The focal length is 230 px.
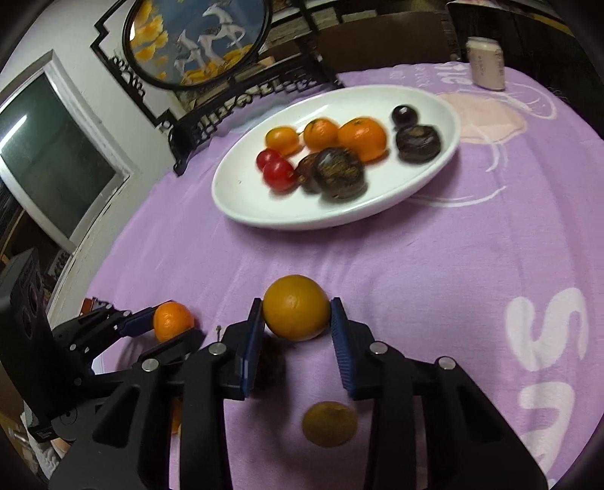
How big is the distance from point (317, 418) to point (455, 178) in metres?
0.188

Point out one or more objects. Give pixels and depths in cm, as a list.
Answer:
- yellow-orange fruit [296, 307]: 10.9 cm
- small yellow fruit [329, 424]: 7.9 cm

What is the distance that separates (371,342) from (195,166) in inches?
17.86

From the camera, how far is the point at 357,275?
14.0 centimetres

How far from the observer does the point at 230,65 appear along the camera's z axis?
1.105 feet

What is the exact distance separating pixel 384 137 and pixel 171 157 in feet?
4.645

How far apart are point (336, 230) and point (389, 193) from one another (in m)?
0.056

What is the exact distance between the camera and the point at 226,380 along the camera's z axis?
0.220 ft

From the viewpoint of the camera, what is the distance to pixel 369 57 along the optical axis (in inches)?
28.58

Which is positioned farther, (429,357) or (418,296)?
(418,296)

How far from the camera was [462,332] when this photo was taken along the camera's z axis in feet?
0.303

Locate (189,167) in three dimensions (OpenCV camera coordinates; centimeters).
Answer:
(-23.9, -17.3, 44.5)

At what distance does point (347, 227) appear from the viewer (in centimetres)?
16.4

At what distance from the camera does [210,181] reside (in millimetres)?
322

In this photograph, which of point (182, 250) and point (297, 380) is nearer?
point (297, 380)

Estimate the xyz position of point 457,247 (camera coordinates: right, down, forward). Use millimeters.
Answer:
(99, 0, 121)

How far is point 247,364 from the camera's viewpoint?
0.245 ft

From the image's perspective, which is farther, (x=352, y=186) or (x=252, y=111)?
(x=252, y=111)
